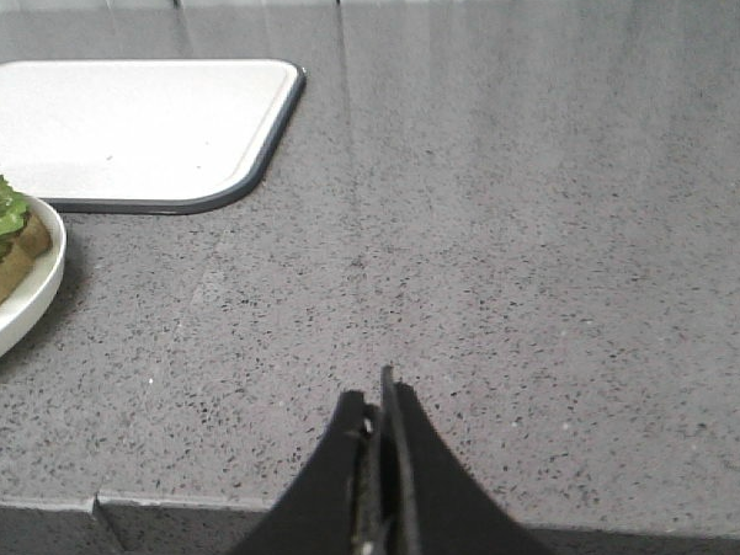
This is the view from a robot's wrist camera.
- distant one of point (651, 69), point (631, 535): point (651, 69)
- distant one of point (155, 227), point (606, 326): point (155, 227)
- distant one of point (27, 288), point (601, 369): point (27, 288)
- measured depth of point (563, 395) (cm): 25.6
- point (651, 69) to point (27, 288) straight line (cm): 50.0
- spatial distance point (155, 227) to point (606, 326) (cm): 26.0
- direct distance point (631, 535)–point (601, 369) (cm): 7.4
